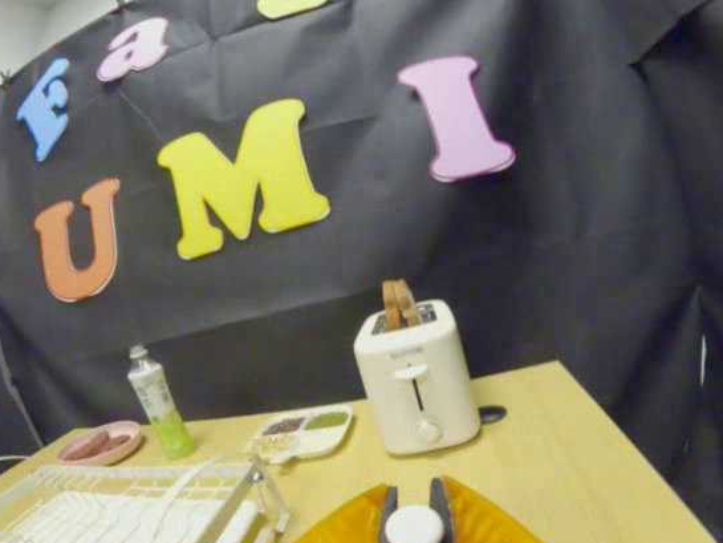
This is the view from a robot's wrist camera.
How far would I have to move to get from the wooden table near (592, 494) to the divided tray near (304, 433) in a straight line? 41.2 cm
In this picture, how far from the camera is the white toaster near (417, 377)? 43.4 cm
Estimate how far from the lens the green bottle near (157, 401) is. 57.3 cm
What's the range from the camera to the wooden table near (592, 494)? 27.8 cm
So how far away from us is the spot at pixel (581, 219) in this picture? 64.6 cm
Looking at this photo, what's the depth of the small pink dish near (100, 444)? 64.1 cm
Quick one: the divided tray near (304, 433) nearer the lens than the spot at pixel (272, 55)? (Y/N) Y
